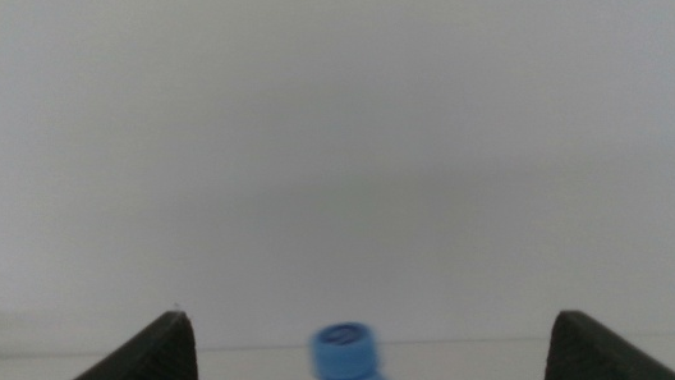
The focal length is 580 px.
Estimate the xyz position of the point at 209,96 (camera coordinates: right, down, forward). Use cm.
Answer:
(-12.6, -9.1, 56.8)

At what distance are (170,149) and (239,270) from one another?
145 millimetres

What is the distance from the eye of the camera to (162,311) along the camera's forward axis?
651 mm

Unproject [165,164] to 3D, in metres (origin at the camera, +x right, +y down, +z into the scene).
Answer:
(-0.177, -0.026, 0.596)

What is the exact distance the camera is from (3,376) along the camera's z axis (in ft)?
2.134

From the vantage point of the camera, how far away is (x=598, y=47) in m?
0.487

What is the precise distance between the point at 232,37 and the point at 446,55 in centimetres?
20.0

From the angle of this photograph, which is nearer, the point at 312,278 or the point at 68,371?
the point at 312,278

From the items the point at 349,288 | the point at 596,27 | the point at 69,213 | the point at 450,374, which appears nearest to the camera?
the point at 596,27

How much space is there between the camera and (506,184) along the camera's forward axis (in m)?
0.533

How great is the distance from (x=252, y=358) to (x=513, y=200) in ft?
1.027

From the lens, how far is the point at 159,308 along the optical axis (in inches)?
25.46

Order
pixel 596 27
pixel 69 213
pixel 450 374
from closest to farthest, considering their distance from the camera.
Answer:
1. pixel 596 27
2. pixel 450 374
3. pixel 69 213

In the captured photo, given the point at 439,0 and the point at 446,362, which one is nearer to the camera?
the point at 439,0

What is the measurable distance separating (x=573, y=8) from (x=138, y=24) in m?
0.395

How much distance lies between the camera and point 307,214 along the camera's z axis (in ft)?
1.901

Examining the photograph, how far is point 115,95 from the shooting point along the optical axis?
0.587 meters

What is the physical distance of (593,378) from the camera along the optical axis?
97 millimetres

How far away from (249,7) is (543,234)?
1.128ft

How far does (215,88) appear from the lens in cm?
56.4

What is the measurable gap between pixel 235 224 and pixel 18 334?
1.084 ft

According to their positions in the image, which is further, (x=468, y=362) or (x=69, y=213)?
(x=69, y=213)

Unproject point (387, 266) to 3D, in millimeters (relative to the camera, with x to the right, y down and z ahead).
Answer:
(51, 77, 577)
